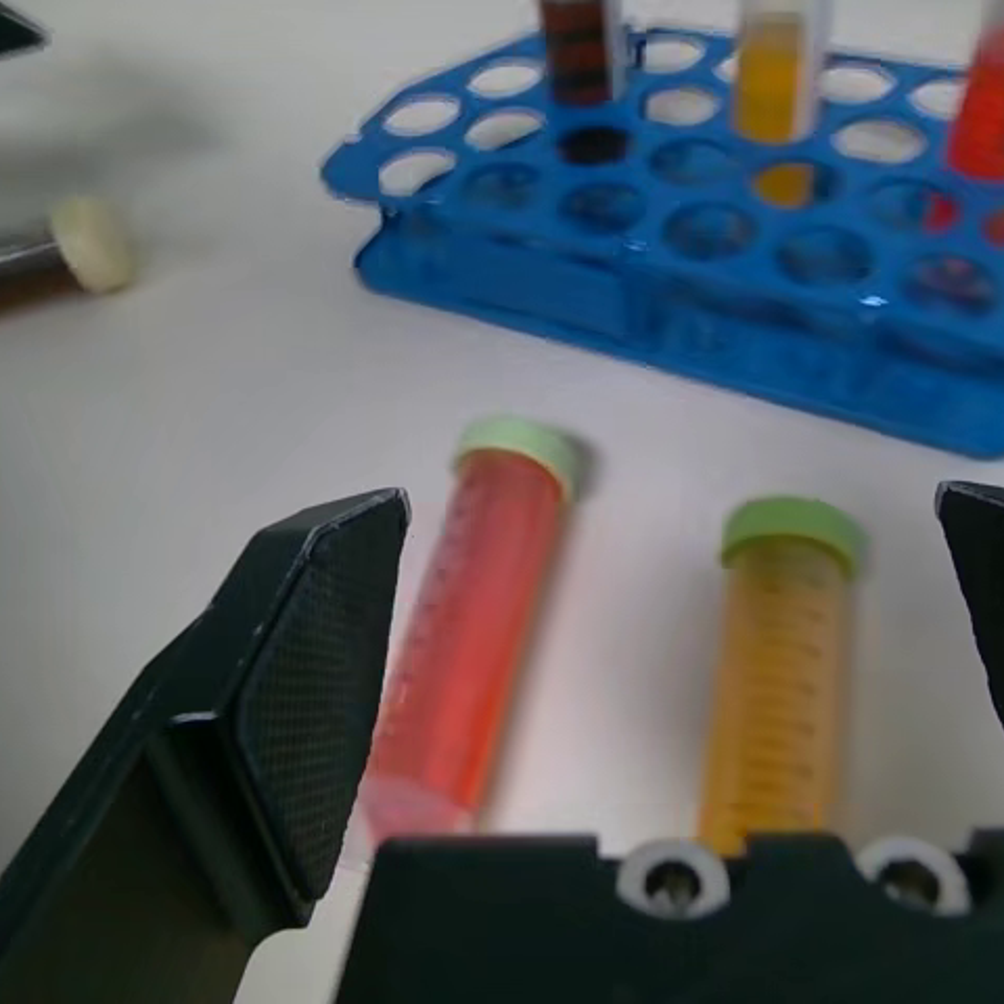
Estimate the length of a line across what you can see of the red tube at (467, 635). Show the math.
Actual size ≈ 2.9 cm
Opposite edges: (410, 619), (522, 652)
Size in pixels = sqrt((522 - 410)^2 + (652 - 619)^2) = 117 px
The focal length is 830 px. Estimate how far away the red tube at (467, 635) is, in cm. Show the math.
Depth = focal length * actual size / size in pixels = 830 * 2.9 / 117 = 20.6 cm
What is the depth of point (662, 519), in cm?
24.0
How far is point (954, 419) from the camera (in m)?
0.244
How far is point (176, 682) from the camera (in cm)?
6.2
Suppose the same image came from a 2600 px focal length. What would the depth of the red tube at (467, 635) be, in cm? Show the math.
Depth = focal length * actual size / size in pixels = 2600 * 2.9 / 117 = 64.4 cm
